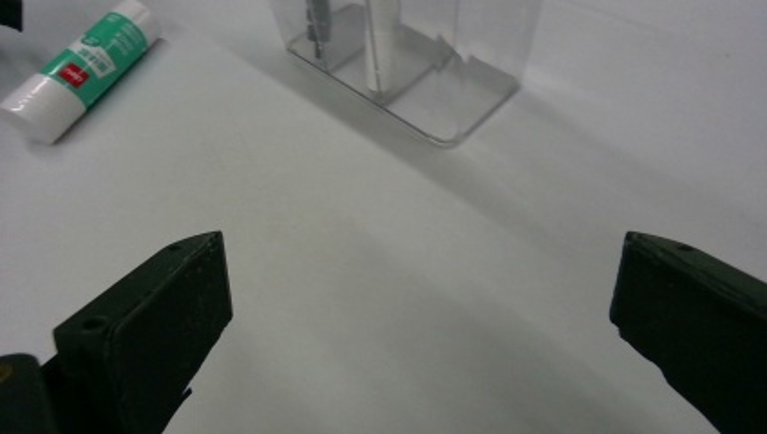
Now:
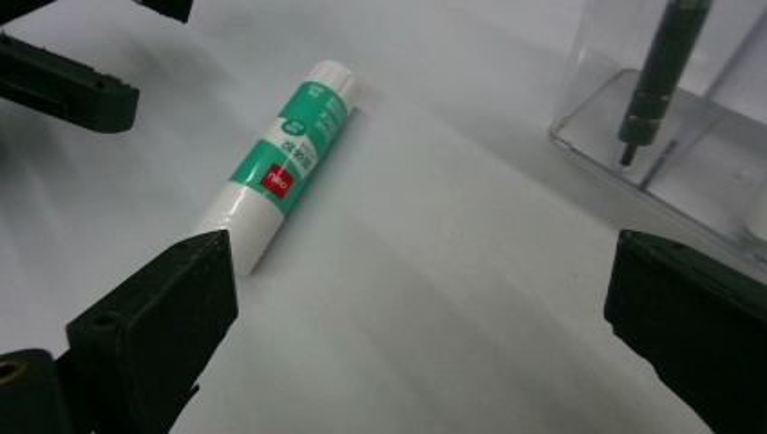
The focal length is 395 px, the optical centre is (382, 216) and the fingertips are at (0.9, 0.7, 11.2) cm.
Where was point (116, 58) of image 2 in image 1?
out of view
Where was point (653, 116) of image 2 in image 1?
[323, 20]
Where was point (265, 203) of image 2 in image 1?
[65, 91]
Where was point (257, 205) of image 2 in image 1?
[57, 90]
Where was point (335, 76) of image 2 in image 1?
[132, 9]
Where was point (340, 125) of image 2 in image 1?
[139, 47]
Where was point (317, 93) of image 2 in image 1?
[114, 19]
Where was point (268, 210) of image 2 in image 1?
[67, 95]
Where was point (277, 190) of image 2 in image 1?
[73, 82]
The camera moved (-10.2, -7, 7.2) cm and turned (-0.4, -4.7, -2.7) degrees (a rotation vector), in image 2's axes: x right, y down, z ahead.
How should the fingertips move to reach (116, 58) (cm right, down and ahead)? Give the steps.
Match in image 1: out of view, so can't triangulate
Depth: about 24.6 cm
Right of the camera: about -16.8 cm
Down from the camera: about -10.0 cm
From the fingertips = (right, down, depth) - fingertips = (-16.8, -10.0, 24.6) - (0.9, 0.7, 11.2) = (-17.7, -10.7, 13.4) cm
Between the fingers? no
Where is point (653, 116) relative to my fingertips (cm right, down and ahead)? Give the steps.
Match in image 1: (323, 20)
Lens distortion: small
With the camera's turn undone = (323, 20) rotated by (0.4, 4.7, 2.7) degrees = (365, 16)
Shift in x = 365 - 653 = -288 px
Pixels from centre = 365 - 382 = -17 px
Depth = (focal length * move right - pixels from centre * move ahead) / shift = (395 * (-10.2) - (-17) * 7.2) / (-288) = (-4029 - (-122.4)) / (-288) = -3906.6 / (-288) = 13.6 cm
Right of the camera = (x - centre x) * depth / focal length = (653 - 382) * 13.6 / 395 = 9.3 cm
Down from the camera = (y - centre y) * depth / focal length = (116 - 216) * 13.6 / 395 = -3.4 cm
From the fingertips = (right, down, depth) - fingertips = (9.3, -3.4, 13.6) - (0.9, 0.7, 11.2) = (8.4, -4.1, 2.4) cm
Between the fingers? no
